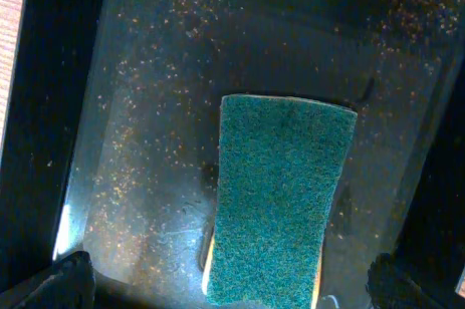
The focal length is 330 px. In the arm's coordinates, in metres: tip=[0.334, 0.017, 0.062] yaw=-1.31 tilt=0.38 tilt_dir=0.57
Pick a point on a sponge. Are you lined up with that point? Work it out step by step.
Sponge: at (285, 134)
Spot straight below the gripper: (245, 211)
Gap right in the image ~ 0.018 m
Gap up in the image ~ 0.038 m
Image right, in the arm's axes = (cos(yaw), sin(yaw)) = (cos(-1.31), sin(-1.31)) = (0.258, -0.966)
Image up, in the arm's axes = (-sin(yaw), cos(yaw)) = (0.966, 0.258)
Move = gap right * image right + gap up * image up = 0.018 * (0.258, -0.966) + 0.038 * (0.966, 0.258) = (0.041, -0.008) m
Target = tip + move = (0.334, 0.017) + (0.041, -0.008) = (0.375, 0.009) m
Distance to move = sqrt(0.041**2 + (-0.008)**2) = 0.042 m
Lined up (within 0.02 m)? 0.042 >= 0.02, so no
